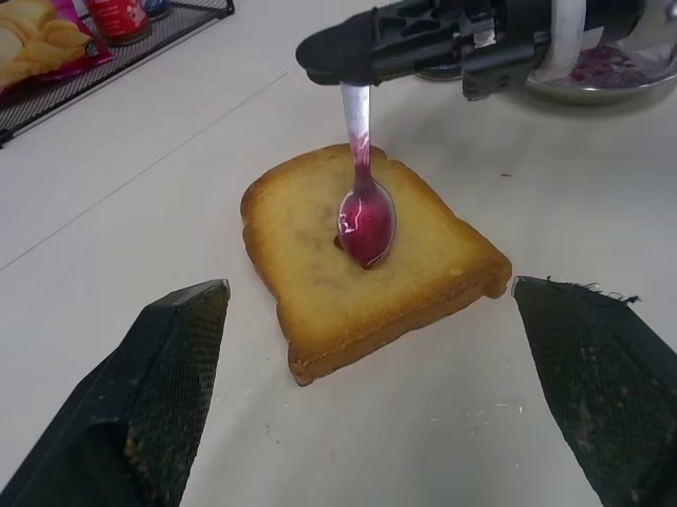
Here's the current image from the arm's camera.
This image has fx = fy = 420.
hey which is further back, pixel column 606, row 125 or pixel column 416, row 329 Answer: pixel column 606, row 125
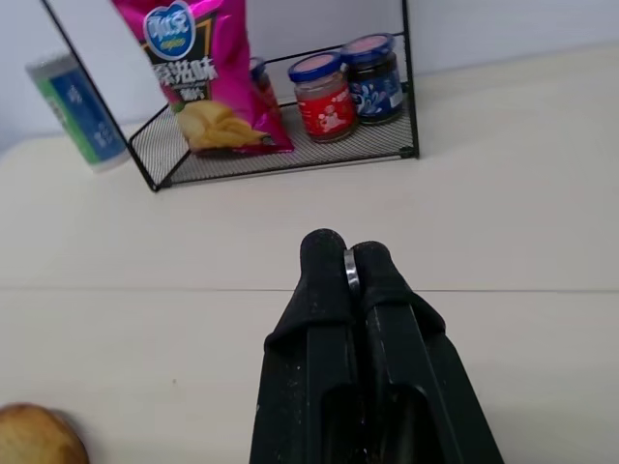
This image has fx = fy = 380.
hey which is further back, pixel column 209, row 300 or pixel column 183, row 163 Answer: pixel column 183, row 163
